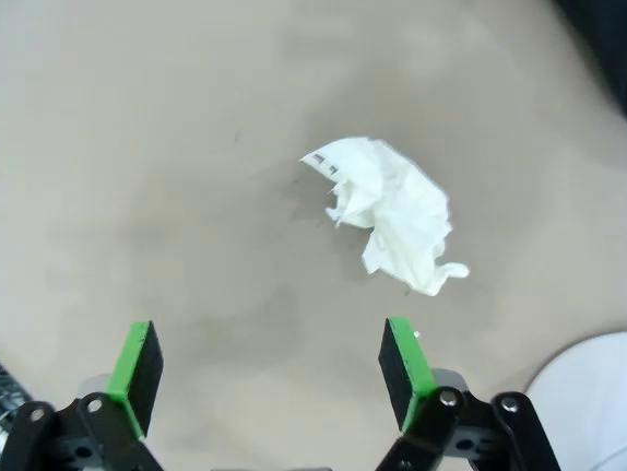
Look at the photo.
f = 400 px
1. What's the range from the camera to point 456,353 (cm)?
23 cm
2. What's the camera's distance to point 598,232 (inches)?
7 in
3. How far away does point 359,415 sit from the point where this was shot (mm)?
264 mm
